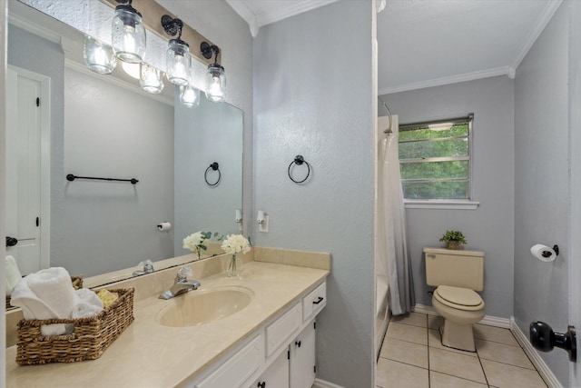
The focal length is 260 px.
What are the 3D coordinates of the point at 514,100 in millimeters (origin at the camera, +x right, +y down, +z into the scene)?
(2159, -902, 2537)

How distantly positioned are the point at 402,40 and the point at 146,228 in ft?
7.78

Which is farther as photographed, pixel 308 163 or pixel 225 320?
pixel 308 163

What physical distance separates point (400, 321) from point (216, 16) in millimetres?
3112

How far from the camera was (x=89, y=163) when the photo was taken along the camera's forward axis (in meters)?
1.06

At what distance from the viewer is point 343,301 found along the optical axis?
1.66 m

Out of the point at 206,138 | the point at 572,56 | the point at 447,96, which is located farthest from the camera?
the point at 447,96

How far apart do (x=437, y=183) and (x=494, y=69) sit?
3.98ft

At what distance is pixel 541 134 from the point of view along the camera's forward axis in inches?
77.5

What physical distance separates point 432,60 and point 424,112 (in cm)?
58

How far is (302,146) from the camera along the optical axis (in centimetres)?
178

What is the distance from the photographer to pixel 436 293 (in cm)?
241

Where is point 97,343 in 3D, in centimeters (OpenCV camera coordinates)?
(-54, 42, 74)

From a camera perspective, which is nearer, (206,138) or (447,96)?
(206,138)

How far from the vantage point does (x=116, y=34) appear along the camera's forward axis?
1059mm

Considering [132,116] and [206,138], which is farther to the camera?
[206,138]

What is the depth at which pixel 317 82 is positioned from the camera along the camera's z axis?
5.69 ft

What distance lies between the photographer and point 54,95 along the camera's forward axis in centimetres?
95

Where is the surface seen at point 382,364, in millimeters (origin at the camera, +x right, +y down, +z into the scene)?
(719, 1332, 2053)

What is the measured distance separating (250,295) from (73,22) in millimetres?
1344

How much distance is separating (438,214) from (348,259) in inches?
68.4

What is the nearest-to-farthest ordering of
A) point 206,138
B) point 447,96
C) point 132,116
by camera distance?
point 132,116
point 206,138
point 447,96

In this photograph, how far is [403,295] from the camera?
2793 mm
